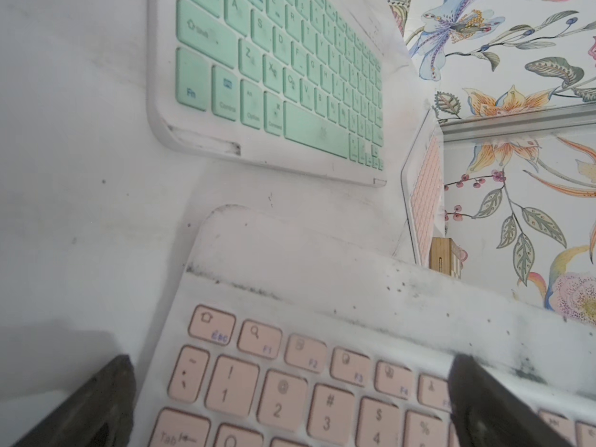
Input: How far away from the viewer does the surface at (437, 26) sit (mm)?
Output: 452
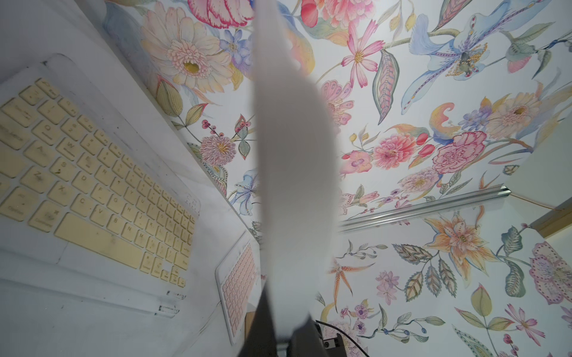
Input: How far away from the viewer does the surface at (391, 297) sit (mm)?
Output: 640
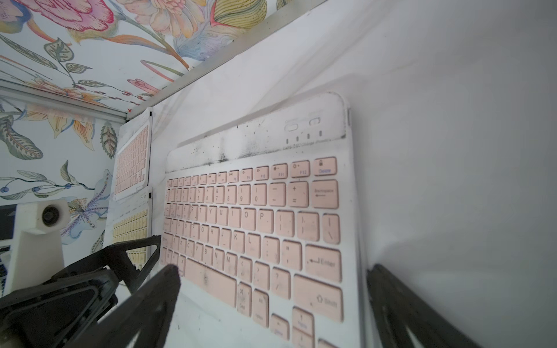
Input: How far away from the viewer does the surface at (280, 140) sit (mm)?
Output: 142
